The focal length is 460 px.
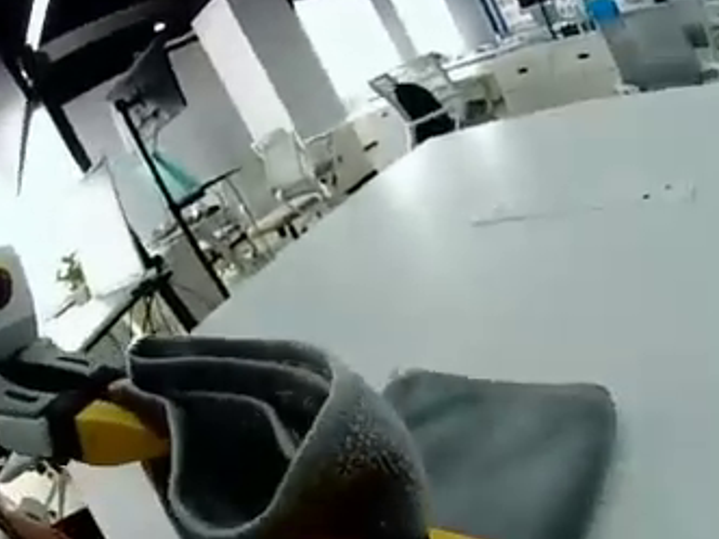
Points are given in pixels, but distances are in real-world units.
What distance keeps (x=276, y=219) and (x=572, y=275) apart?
9.884 ft

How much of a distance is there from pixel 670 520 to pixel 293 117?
4.915 metres

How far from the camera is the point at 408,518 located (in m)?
0.095

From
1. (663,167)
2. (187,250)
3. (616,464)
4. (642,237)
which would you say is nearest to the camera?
(616,464)

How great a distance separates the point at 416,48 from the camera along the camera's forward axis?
589.1 centimetres

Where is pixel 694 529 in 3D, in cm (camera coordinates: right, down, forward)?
(16.1, 11.9, 14.8)

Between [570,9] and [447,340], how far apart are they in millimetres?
6387

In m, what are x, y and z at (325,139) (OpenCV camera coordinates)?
(-0.332, -1.274, 4.335)

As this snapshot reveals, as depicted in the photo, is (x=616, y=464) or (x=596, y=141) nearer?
(x=616, y=464)

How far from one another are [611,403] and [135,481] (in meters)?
0.487

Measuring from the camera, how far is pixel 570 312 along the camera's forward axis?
0.342m

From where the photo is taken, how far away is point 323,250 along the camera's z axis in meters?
0.815

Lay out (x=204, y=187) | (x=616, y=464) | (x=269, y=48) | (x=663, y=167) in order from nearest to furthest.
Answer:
(x=616, y=464) < (x=663, y=167) < (x=204, y=187) < (x=269, y=48)

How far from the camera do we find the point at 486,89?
2978 mm

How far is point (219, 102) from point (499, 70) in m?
3.171

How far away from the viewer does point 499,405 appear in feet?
0.959

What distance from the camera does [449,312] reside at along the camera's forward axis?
0.432 m

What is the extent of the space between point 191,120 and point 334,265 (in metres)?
4.465

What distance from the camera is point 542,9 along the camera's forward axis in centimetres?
504.5

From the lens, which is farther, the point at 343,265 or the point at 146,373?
the point at 343,265

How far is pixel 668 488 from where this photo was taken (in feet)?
0.575

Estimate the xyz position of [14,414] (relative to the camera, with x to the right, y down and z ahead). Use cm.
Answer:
(-17.0, 6.3, 16.7)

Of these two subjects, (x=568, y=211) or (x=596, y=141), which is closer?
(x=568, y=211)
